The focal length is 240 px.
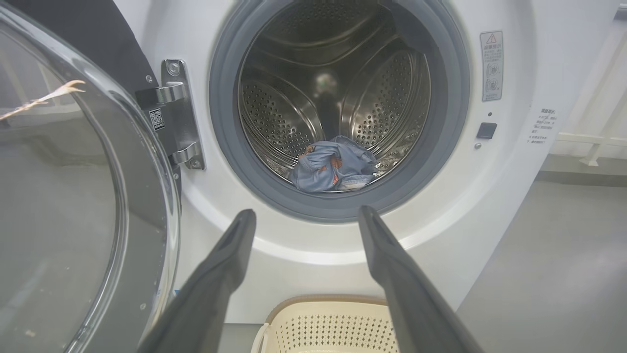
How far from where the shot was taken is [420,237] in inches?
15.77

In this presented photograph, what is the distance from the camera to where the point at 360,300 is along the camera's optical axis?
45.5 cm

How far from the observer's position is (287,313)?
0.45 meters

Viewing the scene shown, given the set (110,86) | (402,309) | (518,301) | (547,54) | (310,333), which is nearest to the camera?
(402,309)

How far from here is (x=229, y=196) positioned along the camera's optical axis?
37.2 centimetres

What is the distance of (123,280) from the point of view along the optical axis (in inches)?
8.96

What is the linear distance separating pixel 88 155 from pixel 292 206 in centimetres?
25.6

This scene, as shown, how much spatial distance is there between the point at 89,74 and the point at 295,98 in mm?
548

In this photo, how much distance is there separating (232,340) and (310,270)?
257mm

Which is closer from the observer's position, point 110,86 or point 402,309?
point 402,309

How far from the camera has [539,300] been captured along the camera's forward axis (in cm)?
61.9

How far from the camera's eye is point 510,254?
77.4 centimetres

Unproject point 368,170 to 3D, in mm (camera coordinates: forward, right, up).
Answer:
(440, 100, 33)

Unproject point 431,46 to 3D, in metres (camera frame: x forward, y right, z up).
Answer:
(0.273, 0.138, 0.167)

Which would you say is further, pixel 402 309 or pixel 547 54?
pixel 547 54

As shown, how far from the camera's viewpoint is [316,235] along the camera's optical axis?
412 mm

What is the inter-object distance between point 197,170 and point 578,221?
4.662ft

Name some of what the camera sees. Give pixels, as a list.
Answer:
- washing machine door (59, 195)
